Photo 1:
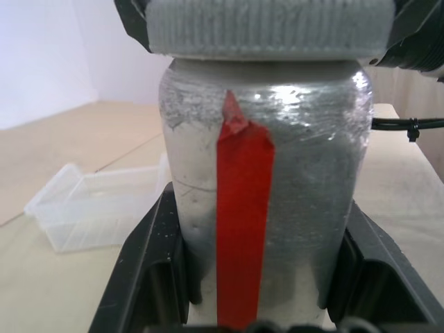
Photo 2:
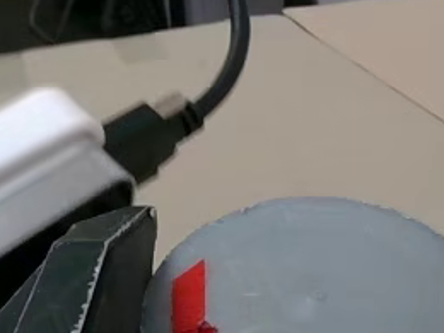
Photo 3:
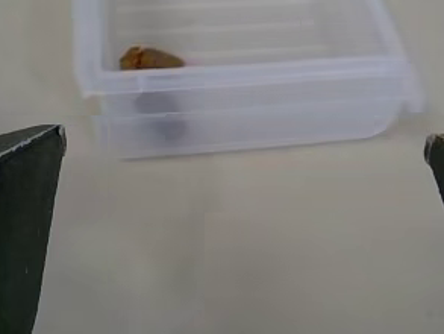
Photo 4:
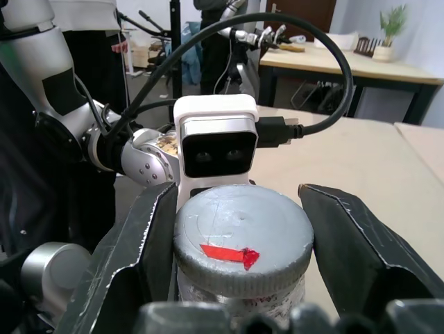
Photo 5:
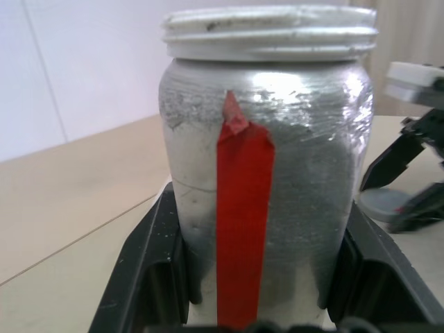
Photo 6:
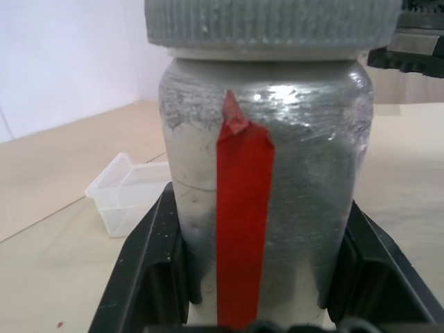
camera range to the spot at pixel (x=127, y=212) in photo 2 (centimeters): 9.8
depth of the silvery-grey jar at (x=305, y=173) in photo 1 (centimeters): 5.4
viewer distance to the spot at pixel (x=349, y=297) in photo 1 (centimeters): 6.3
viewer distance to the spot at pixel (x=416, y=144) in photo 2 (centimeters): 44.0
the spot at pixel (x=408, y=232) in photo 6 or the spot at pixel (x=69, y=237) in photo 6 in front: spot at pixel (x=408, y=232) in photo 6
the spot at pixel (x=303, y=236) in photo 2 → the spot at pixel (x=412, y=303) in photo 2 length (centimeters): 1.8
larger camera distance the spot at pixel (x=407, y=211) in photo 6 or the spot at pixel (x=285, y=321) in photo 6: spot at pixel (x=407, y=211) in photo 6
